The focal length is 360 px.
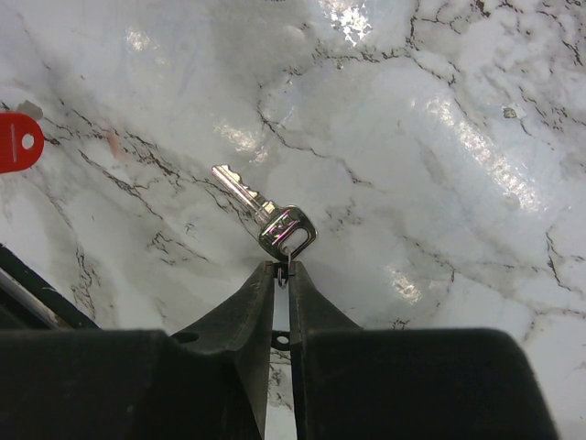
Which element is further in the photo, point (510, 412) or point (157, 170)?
point (157, 170)

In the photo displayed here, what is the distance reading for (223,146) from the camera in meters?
0.15

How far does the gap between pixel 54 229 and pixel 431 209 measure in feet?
0.59

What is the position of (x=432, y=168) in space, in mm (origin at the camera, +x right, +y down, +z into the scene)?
(54, -21, 141)

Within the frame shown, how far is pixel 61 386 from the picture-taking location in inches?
1.23

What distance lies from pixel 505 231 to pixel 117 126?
170 mm

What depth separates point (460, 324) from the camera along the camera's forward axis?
162 millimetres

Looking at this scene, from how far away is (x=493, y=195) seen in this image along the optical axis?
0.14m

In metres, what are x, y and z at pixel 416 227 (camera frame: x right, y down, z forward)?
(0.050, 0.002, 0.150)

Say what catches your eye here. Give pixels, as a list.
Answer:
- thin black keyring (280,270)

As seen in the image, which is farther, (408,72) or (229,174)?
(229,174)

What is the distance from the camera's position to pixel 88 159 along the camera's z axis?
164 mm

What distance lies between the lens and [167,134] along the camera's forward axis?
153 millimetres

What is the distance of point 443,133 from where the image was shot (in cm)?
13.6

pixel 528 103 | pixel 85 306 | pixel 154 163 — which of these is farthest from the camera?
pixel 85 306

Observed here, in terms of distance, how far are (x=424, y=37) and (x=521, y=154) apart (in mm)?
57

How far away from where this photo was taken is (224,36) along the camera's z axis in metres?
0.14
